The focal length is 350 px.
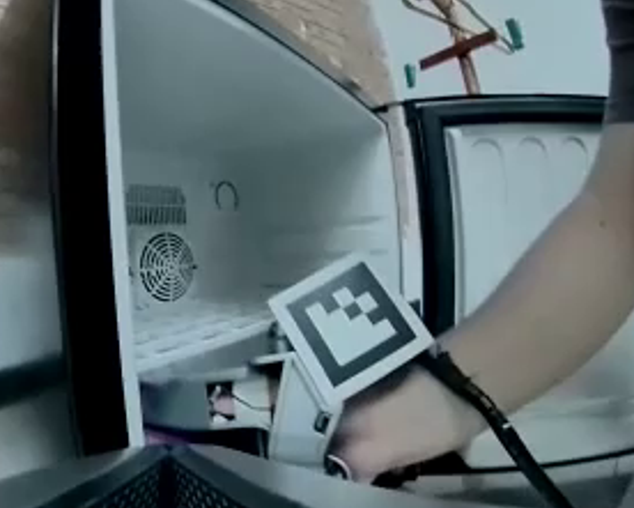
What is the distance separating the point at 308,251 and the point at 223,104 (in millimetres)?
238

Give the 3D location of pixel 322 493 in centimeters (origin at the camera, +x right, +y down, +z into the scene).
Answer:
(0.5, 5.4, 7.4)

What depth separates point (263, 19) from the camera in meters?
0.214

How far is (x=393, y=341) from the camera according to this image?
0.598 ft

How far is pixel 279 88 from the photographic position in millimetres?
288

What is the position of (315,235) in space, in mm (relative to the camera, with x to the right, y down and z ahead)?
(-1, -24, 477)

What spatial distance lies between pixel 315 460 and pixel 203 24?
244 mm

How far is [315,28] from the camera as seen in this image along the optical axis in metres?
1.268

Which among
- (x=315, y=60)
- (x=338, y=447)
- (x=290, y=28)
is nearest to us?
(x=338, y=447)

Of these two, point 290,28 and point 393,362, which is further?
point 290,28

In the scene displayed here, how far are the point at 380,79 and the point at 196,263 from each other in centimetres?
141.4

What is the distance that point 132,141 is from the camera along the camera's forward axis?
322 mm

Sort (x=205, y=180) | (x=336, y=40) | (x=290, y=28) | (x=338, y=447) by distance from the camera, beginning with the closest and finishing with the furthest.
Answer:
(x=338, y=447), (x=205, y=180), (x=290, y=28), (x=336, y=40)

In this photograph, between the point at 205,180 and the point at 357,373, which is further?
the point at 205,180

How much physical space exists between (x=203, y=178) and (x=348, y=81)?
8.54 inches

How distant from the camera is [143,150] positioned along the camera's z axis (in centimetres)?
35.5

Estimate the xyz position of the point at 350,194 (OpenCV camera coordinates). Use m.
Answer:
(0.042, -0.073, 0.455)

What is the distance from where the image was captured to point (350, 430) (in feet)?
0.636

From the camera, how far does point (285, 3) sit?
3.848ft

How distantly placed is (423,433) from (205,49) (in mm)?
269

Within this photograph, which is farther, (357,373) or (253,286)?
(253,286)

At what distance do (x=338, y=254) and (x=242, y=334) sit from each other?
246mm

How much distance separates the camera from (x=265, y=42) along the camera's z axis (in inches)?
8.55
